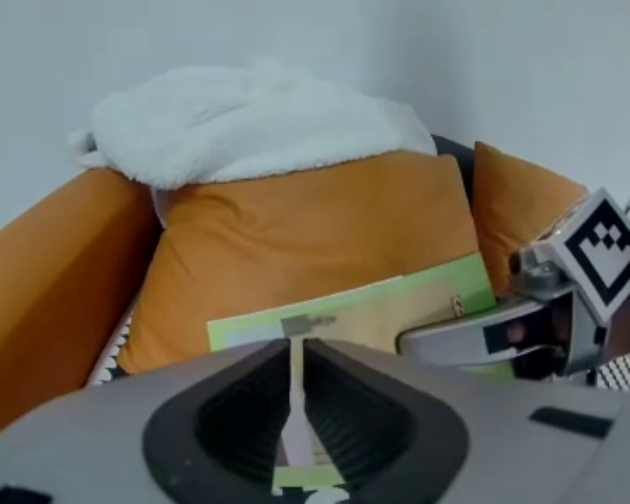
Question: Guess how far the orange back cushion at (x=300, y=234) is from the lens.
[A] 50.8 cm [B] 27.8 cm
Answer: B

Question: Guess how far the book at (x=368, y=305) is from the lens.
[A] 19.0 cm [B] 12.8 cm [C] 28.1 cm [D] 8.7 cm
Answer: A

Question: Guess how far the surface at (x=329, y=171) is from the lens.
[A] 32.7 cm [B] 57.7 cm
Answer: A

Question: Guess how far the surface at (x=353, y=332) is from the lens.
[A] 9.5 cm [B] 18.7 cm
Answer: B

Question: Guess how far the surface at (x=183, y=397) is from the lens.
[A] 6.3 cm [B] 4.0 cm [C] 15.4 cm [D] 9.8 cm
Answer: A

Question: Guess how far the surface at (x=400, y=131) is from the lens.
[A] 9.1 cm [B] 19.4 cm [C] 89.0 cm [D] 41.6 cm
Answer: D

